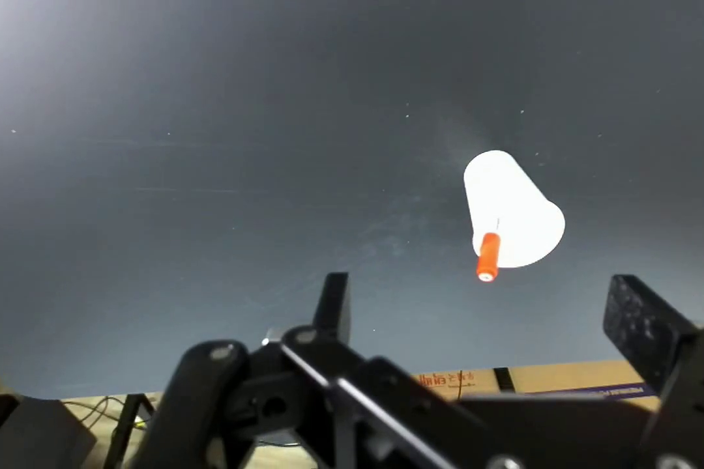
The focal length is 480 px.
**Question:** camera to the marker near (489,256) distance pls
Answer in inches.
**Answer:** Depth: 18.3 in.

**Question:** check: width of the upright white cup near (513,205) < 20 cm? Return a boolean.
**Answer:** true

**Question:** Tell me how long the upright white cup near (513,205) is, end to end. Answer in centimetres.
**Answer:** Approximately 13.0 cm.

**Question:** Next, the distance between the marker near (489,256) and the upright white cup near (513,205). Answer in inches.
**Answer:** Looks like 2.2 in.

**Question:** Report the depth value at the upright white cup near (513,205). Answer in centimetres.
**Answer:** 46.7 cm.

